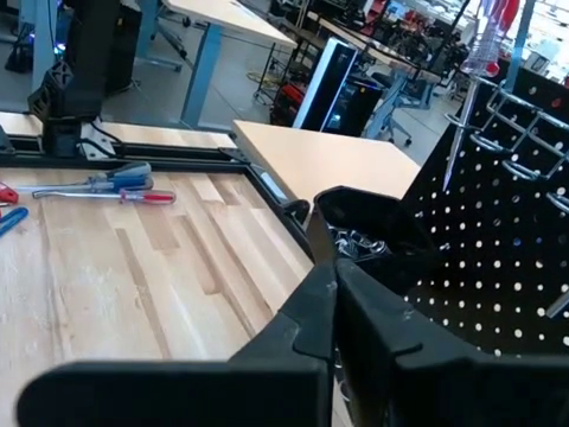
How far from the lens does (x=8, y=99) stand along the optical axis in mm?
2060

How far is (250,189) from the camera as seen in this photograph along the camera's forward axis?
2.772ft

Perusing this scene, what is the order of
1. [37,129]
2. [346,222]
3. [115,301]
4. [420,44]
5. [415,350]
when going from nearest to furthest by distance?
1. [415,350]
2. [346,222]
3. [115,301]
4. [37,129]
5. [420,44]

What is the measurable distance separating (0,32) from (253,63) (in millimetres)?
2312

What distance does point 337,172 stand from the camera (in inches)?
43.22

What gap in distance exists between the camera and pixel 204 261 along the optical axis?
0.614m

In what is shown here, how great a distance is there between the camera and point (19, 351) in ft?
1.345

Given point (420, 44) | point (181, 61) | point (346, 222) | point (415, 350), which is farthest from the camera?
point (181, 61)

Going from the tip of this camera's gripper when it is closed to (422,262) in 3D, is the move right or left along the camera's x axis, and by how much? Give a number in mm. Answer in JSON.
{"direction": "right", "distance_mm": 116}

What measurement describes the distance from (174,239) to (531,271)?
501 mm

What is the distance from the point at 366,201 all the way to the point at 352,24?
3707mm

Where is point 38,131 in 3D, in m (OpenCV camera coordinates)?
(-0.446, -0.150, 0.713)

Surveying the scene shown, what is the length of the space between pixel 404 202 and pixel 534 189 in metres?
0.148

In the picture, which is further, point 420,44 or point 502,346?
point 420,44

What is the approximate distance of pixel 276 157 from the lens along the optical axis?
102.8 cm

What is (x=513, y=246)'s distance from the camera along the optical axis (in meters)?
0.304

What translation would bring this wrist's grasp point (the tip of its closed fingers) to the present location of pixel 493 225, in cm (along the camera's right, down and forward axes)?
(16.5, -0.7, 21.5)

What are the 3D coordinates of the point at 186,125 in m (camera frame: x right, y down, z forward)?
(-0.618, -0.562, 2.469)

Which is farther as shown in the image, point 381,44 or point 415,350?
point 381,44

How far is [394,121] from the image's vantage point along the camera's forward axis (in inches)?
165.19

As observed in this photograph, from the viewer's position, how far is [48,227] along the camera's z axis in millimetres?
556

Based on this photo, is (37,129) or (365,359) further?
(37,129)

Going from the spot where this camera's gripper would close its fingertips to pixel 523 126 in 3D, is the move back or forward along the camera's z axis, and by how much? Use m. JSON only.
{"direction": "forward", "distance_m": 0.190}

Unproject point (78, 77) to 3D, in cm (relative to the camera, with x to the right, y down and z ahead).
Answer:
(-30.9, -20.4, 58.9)

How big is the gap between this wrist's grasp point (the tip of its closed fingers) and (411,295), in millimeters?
321

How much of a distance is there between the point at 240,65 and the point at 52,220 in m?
3.845

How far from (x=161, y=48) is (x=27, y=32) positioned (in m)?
1.397
